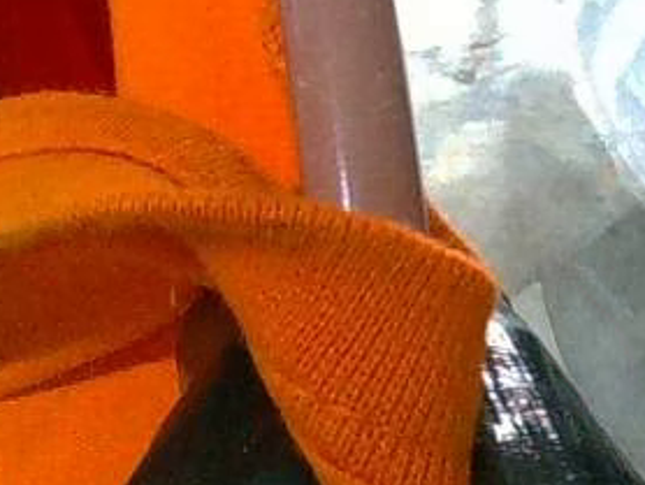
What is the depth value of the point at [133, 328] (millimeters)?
91 millimeters
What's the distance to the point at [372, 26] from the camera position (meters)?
0.076 meters
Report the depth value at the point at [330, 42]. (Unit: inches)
2.9 inches
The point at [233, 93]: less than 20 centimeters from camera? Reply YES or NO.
YES
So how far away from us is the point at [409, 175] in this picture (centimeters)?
7.1 centimeters
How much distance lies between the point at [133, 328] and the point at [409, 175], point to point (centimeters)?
3.4 centimeters
